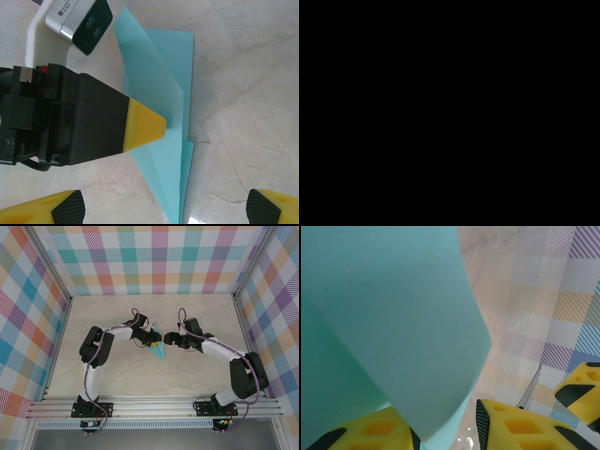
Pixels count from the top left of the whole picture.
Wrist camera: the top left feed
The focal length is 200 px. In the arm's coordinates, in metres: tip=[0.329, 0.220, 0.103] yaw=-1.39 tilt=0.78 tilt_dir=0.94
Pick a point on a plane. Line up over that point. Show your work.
Plane: at (167, 154)
Where the gripper would land: (227, 172)
Error right in the picture ≈ -0.048 m
Error up in the picture ≈ 0.015 m
Picture right, in the arm's axes = (cos(yaw), sin(yaw)) = (cos(-1.39), sin(-1.39)) = (0.180, -0.984)
Picture up, in the arm's axes = (-sin(yaw), cos(yaw)) = (0.984, 0.180)
Move = error right * picture right + error up * picture up = -0.048 * (0.180, -0.984) + 0.015 * (0.984, 0.180) = (0.006, 0.050) m
Target = tip + move = (0.329, 0.220) + (0.006, 0.050) = (0.335, 0.270) m
Distance to move = sqrt(0.006^2 + 0.050^2) = 0.050 m
Lined up to begin with (within 0.02 m)? 0.050 >= 0.02, so no
